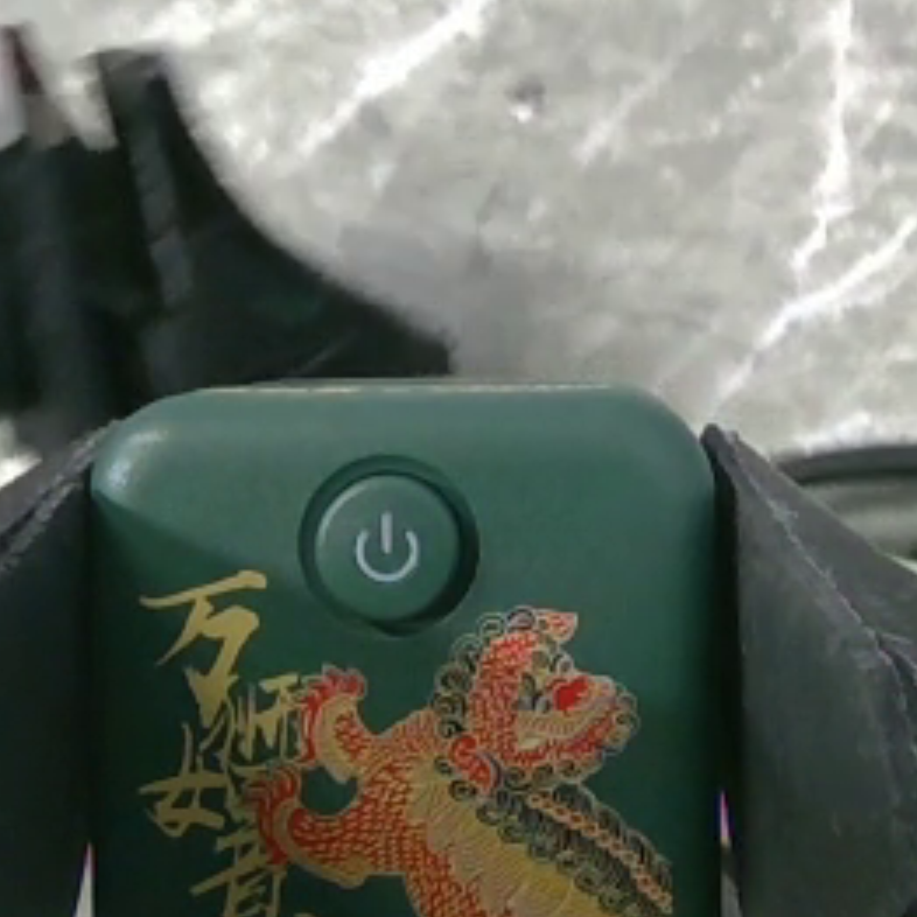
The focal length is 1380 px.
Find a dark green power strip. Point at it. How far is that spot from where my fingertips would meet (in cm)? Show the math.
Where the fingertips would meet: pixel (410, 468), depth ≈ 14.9 cm
Dark green power strip: pixel (407, 761), depth ≈ 11.6 cm
Forward = object depth - fingertip depth = 11.6 - 14.9 = -3.3 cm
Right of the fingertips ≈ 0.1 cm
Down from the fingertips ≈ 2.1 cm
Straight-line distance = sqrt(forward^2 + right^2 + down^2) = sqrt((-3.3)^2 + 0.1^2 + 2.1^2) = 3.9 cm
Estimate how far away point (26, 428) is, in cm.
29.1
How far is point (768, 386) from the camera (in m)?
0.333
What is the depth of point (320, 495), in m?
0.119
